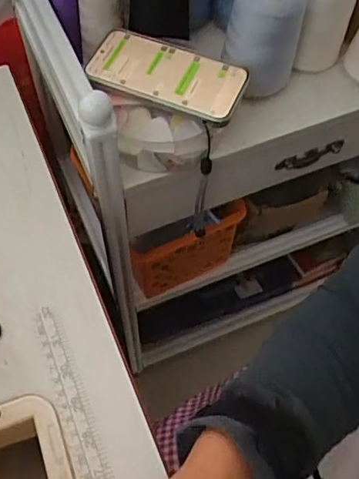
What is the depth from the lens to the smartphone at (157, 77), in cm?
49.4
